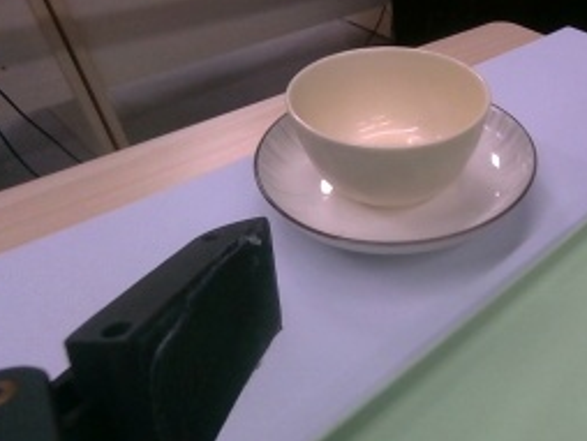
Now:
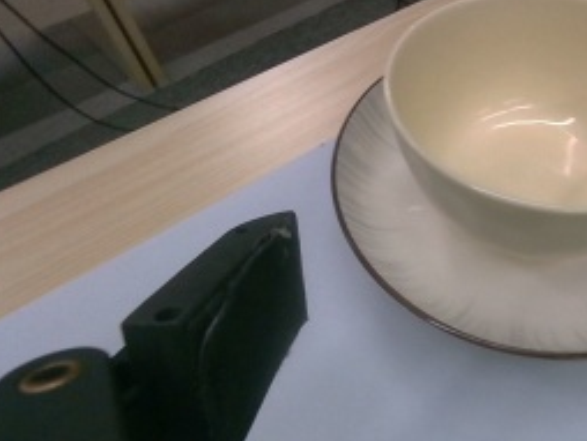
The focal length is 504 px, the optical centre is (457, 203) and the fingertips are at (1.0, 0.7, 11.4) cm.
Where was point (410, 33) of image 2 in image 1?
[304, 72]
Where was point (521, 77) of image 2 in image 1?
[382, 102]
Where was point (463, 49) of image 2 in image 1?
[342, 82]
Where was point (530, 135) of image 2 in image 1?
[390, 136]
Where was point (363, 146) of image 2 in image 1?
[280, 145]
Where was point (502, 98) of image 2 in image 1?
[372, 115]
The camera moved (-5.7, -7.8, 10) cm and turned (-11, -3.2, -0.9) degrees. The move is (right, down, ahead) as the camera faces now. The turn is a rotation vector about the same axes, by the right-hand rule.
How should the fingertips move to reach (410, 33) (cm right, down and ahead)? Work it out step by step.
Match in image 1: (304, 72)
Lens distortion: small
Without the rotation = (304, 72) rotated by (11, 3.2, 0.9) degrees = (327, -37)
Disparity in x = 327 − 410 = -83 px
Pixels from centre = 327 − 457 = -130 px
Depth = (focal length × move right − pixels from centre × move ahead) / disparity = (504 × (-5.7) − (-130) × 10) / (-83) = (-2872.8 − (-1300)) / (-83) = -1572.8 / (-83) = 18.9 cm
Right of the camera = (x − centre x) × depth / focal length = (410 − 457) × 18.9 / 504 = -1.8 cm
Down from the camera = (y − centre y) × depth / focal length = (33 − 203) × 18.9 / 504 = -6.4 cm
Offset = (right, down, depth) − fingertips = (-1.8, -6.4, 18.9) − (1.0, 0.7, 11.4) = (-2.8, -7.1, 7.5) cm
Between the fingers? no
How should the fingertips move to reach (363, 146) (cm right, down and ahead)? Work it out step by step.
Match in image 1: (280, 145)
Lens distortion: small
Without the rotation = (280, 145) rotated by (11, 3.2, 0.9) degrees = (306, 43)
Disparity in y = 43 − 146 = -103 px
Pixels from centre = 43 − 203 = -160 px
Depth = (focal length × move down − pixels from centre × move ahead) / disparity = (504 × (-7.8) − (-160) × 10) / (-103) = (-3931.2 − (-1600)) / (-103) = -2331.2 / (-103) = 22.6 cm
Right of the camera = (x − centre x) × depth / focal length = (363 − 457) × 22.6 / 504 = -4.2 cm
Down from the camera = (y − centre y) × depth / focal length = (146 − 203) × 22.6 / 504 = -2.6 cm
Offset = (right, down, depth) − fingertips = (-4.2, -2.6, 22.6) − (1.0, 0.7, 11.4) = (-5.2, -3.3, 11.2) cm
Between the fingers? no
